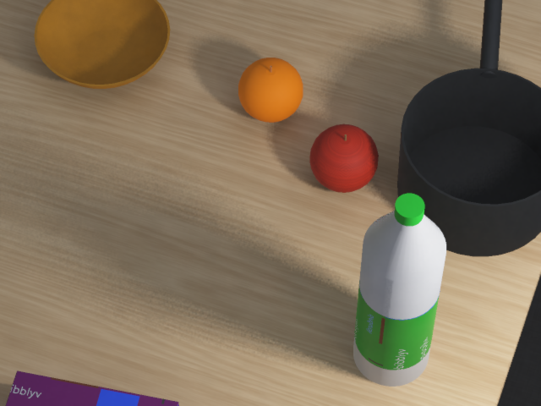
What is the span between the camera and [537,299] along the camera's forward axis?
2.996 meters

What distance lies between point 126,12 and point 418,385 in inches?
25.43

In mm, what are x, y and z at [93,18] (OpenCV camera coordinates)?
(-232, -242, 2319)

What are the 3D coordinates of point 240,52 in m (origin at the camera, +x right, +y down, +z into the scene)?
(-0.039, -0.195, 2.301)

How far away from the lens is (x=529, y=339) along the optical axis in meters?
2.954

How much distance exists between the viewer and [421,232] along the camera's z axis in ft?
5.963

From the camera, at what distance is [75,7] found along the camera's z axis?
7.586 feet

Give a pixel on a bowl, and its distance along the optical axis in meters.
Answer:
[101,40], 2.306 meters

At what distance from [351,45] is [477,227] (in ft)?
1.173

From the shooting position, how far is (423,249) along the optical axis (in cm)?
182.7

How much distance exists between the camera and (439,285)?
1.892 metres

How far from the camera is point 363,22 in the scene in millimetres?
2329

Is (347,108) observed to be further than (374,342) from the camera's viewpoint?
Yes

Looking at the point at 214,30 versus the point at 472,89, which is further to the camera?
the point at 214,30

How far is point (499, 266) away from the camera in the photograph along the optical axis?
2.125m

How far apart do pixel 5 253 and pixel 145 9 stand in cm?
39.0

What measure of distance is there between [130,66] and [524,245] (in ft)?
1.822

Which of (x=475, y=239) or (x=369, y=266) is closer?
(x=369, y=266)
